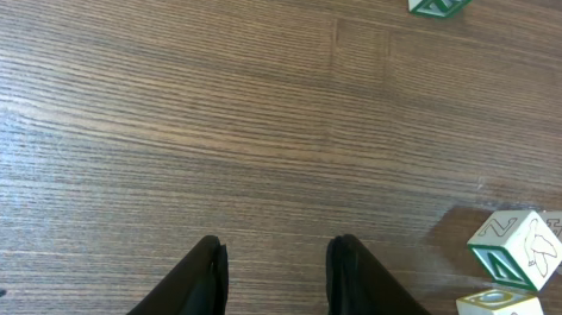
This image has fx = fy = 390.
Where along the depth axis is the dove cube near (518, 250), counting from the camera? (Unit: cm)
19.9 centimeters
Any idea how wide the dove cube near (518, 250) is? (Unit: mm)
40 millimeters
